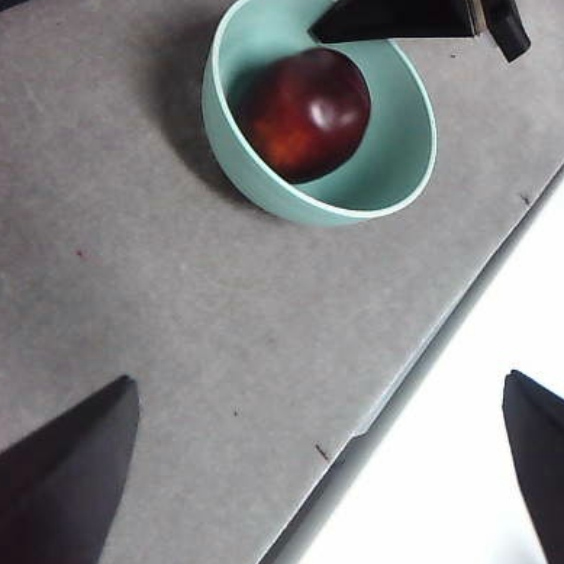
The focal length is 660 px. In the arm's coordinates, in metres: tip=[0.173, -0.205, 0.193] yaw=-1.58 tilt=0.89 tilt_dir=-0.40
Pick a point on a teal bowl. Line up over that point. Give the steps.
Teal bowl: at (406, 174)
Where the gripper would land: (141, 478)
Error right in the image ≈ 0.101 m
Error up in the image ≈ 0.137 m
Image right, in the arm's axes = (cos(yaw), sin(yaw)) = (cos(-1.58), sin(-1.58)) = (-0.009, -1.000)
Image up, in the arm's axes = (-sin(yaw), cos(yaw)) = (1.000, -0.009)
Move = error right × image right + error up × image up = 0.101 × (-0.009, -1.000) + 0.137 × (1.000, -0.009) = (0.136, -0.102) m
New position = tip + move = (0.173, -0.205) + (0.136, -0.102) = (0.309, -0.307) m
Length of the move = √(0.136² + (-0.102)²) = 0.170 m
Lined up before the move (within 0.02 m)? 0.170 ≥ 0.02, so no
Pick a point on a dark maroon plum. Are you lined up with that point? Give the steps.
Dark maroon plum: at (300, 115)
Where the gripper would land: (141, 478)
Error right in the image ≈ 0.041 m
Error up in the image ≈ 0.148 m
Image right, in the arm's axes = (cos(yaw), sin(yaw)) = (cos(-1.58), sin(-1.58)) = (-0.009, -1.000)
Image up, in the arm's axes = (-sin(yaw), cos(yaw)) = (1.000, -0.009)
Move = error right × image right + error up × image up = 0.041 × (-0.009, -1.000) + 0.148 × (1.000, -0.009) = (0.148, -0.042) m
New position = tip + move = (0.173, -0.205) + (0.148, -0.042) = (0.321, -0.247) m
Length of the move = √(0.148² + (-0.042)²) = 0.154 m
Lined up (within 0.02 m)? 0.154 ≥ 0.02, so no
